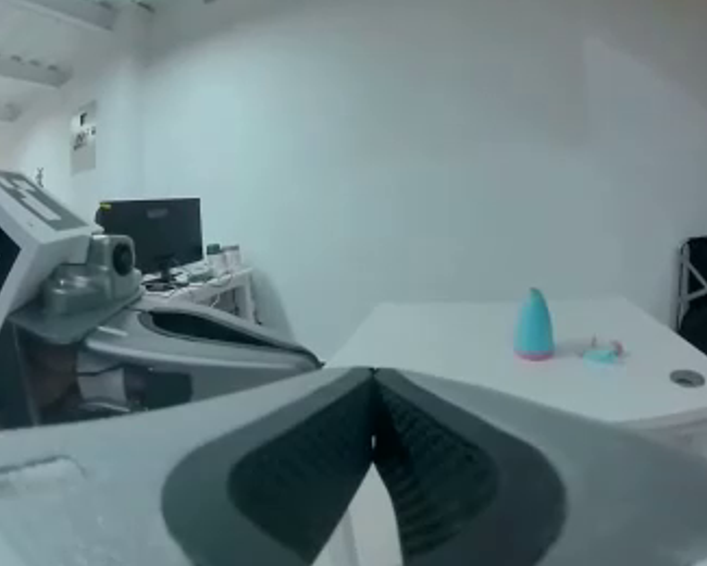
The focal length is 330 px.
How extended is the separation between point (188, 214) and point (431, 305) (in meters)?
1.410

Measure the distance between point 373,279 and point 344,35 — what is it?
1.412m

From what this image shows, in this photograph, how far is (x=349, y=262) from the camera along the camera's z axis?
1.873 metres

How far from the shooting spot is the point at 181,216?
167.3 centimetres

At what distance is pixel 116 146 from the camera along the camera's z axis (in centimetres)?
209.7

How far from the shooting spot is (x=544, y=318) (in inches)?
24.20

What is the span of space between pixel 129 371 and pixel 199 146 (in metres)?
2.343

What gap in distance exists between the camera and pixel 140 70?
6.708ft

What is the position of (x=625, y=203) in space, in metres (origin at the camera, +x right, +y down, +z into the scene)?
(1.339, -0.328, 1.291)

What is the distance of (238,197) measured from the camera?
202.3 cm

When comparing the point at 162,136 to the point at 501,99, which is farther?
the point at 162,136

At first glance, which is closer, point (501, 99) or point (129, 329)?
point (129, 329)

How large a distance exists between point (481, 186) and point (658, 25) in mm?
1335

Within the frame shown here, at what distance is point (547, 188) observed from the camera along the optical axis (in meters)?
1.408

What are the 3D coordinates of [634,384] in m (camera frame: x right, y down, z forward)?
(0.479, 0.203, 0.473)

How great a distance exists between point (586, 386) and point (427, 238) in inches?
49.18

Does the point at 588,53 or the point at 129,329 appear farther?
the point at 588,53

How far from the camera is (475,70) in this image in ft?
4.453

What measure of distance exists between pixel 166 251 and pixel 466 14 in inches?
79.47

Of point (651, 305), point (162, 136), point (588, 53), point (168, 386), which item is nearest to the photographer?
point (168, 386)

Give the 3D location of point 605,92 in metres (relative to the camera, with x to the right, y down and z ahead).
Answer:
(1.248, -0.874, 1.167)

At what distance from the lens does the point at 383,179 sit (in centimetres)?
167.8

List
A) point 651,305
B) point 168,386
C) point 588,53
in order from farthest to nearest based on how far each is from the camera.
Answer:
point 651,305 > point 588,53 > point 168,386
